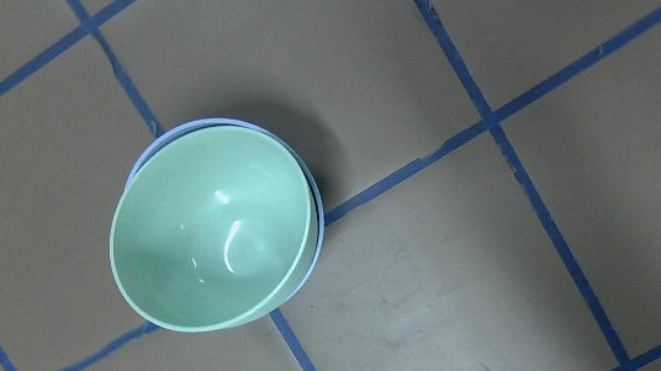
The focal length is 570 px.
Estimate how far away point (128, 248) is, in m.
0.418
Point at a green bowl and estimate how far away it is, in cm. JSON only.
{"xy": [215, 232], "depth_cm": 47.5}
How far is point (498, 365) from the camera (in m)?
0.492
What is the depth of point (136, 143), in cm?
48.4
